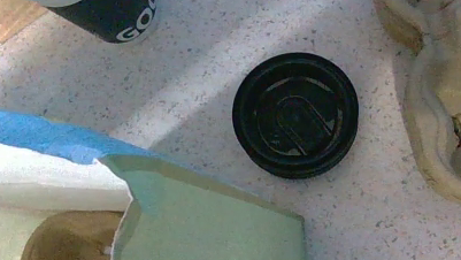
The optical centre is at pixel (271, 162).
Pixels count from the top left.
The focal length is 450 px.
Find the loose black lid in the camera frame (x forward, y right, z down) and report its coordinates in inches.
(13.3, 0.7, -1.4)
